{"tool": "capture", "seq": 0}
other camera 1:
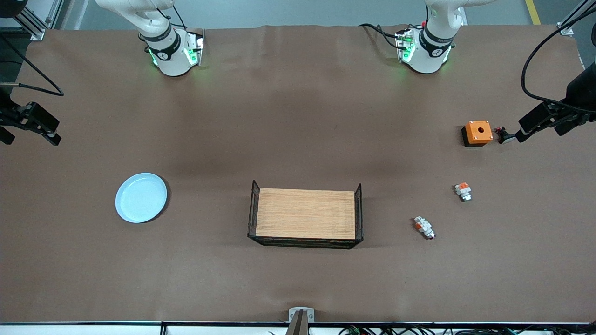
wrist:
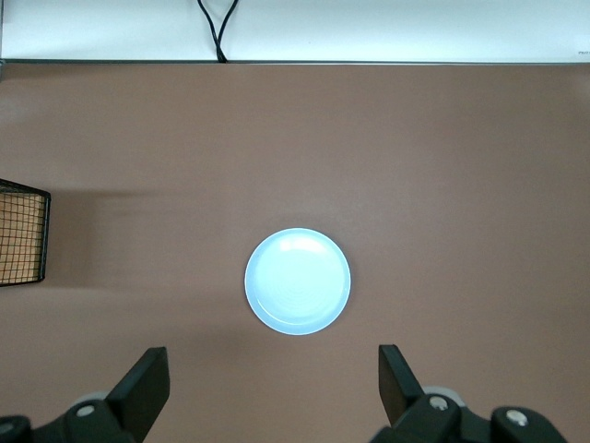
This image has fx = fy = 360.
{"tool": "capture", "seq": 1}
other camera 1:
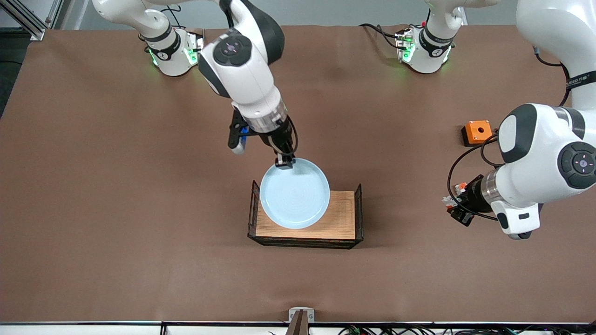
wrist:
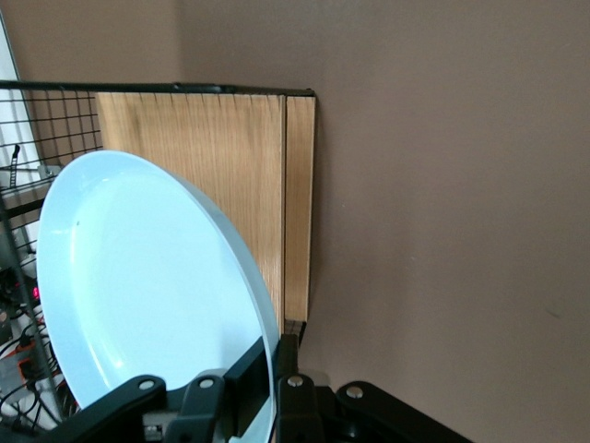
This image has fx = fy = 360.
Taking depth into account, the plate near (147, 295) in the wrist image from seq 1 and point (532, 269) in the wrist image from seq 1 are 41.6 cm apart.
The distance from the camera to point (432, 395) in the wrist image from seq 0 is 11.0 cm.
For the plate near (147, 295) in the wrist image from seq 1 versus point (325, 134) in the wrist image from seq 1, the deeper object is point (325, 134) in the wrist image from seq 1.
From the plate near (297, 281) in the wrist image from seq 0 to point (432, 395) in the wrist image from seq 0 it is 52.9 cm.
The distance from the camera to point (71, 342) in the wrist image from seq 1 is 21.1 cm.
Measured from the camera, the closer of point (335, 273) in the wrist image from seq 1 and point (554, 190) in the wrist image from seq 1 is point (554, 190) in the wrist image from seq 1.
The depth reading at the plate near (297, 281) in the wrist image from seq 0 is 63.5 cm.
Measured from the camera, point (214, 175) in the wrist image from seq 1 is 27.8 cm away.
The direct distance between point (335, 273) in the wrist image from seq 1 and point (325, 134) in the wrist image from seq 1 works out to 17.7 cm.
